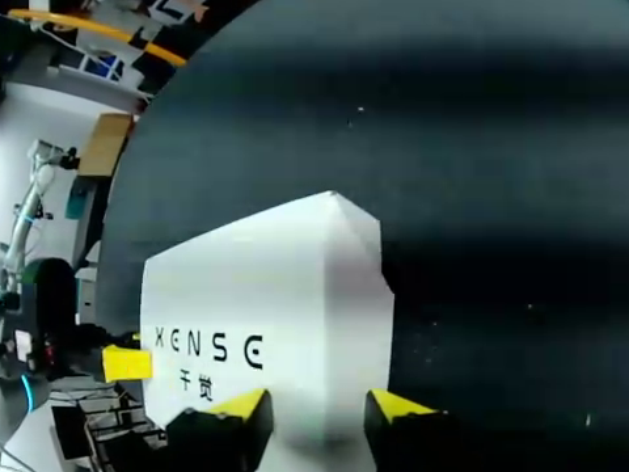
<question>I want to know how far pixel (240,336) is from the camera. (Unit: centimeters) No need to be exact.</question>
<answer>12 centimeters</answer>
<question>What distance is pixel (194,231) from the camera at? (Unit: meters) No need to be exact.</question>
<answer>0.25 meters</answer>
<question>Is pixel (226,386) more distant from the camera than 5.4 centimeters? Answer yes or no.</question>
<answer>yes</answer>
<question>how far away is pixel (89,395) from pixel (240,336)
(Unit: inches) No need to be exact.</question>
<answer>95 inches</answer>
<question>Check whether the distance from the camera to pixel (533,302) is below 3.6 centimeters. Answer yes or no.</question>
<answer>no</answer>
